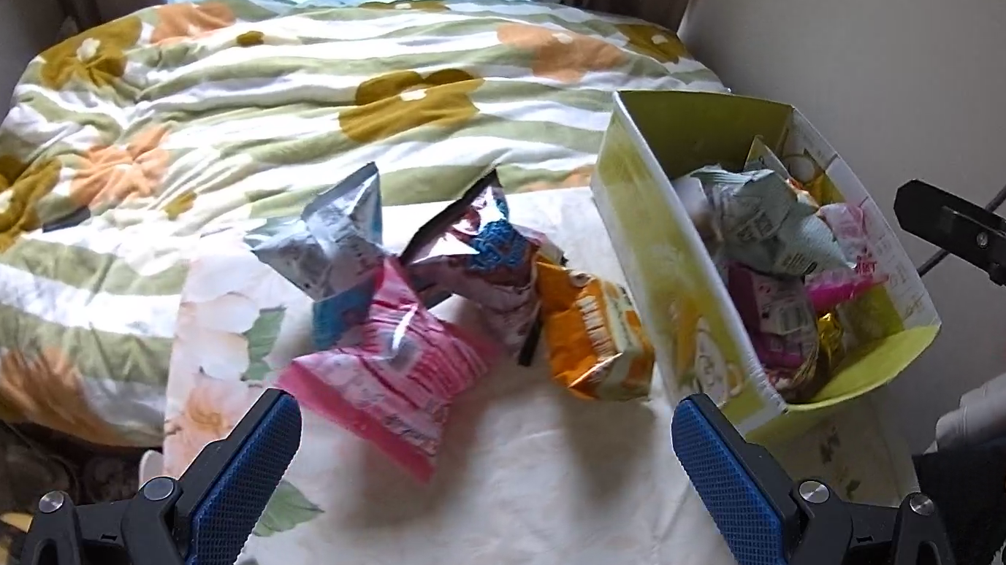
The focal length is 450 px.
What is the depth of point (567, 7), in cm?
121.0
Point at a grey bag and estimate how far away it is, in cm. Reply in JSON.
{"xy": [336, 239], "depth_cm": 28.9}
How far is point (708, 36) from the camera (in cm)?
120.1
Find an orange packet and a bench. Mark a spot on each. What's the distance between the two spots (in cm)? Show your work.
Orange packet: at (595, 333), depth ≈ 29.1 cm
Bench: at (489, 552), depth ≈ 25.9 cm
Offset across the image ≈ 16.3 cm
Depth offset = 29.1 - 25.9 = 3.2 cm
Straight-line distance = √(offset across the image² + depth offset²) = √(16.3² + 3.2²) = 16.6 cm
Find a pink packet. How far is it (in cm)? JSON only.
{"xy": [394, 385], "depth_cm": 25.5}
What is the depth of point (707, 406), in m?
0.099
